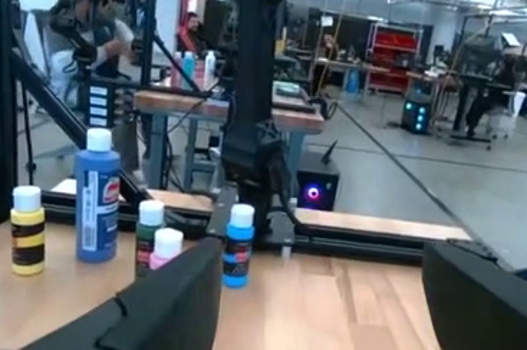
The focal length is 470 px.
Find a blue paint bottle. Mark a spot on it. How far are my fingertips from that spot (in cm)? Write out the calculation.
Where the fingertips would meet: at (328, 259), depth ≈ 10.9 cm
Blue paint bottle: at (95, 159), depth ≈ 54.6 cm
Forward = object depth − fingertip depth = 54.6 − 10.9 = 43.7 cm
Right of the fingertips ≈ -23.1 cm
Down from the fingertips ≈ -4.2 cm
Straight-line distance = √(forward² + right² + down²) = √(43.7² + (-23.1)² + (-4.2)²) = 49.6 cm
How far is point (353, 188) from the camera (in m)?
3.795
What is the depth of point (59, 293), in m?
0.510
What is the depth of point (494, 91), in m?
5.604
